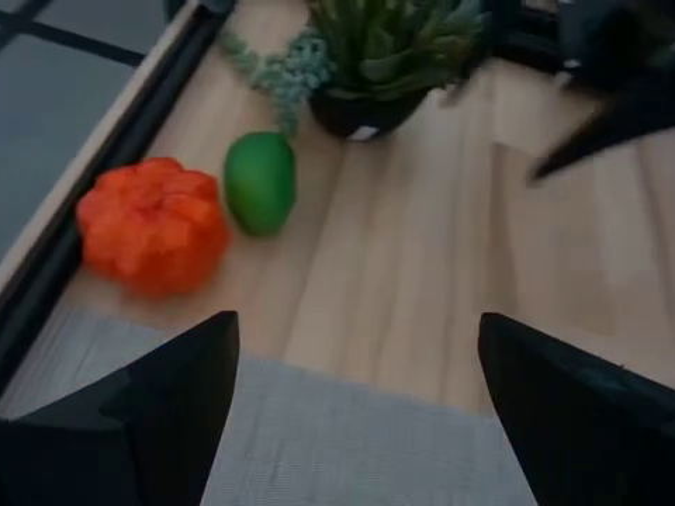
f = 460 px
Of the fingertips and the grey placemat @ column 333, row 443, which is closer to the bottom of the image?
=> the grey placemat @ column 333, row 443
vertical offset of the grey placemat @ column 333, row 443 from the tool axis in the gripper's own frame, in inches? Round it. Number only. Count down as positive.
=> 5
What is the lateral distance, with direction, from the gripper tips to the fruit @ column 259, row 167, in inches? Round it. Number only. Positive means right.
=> -2
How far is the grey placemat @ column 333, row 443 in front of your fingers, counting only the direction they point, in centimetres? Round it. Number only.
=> 10
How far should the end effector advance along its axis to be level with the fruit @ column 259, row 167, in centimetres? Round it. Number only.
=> 17
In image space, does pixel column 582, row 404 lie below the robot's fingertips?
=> yes
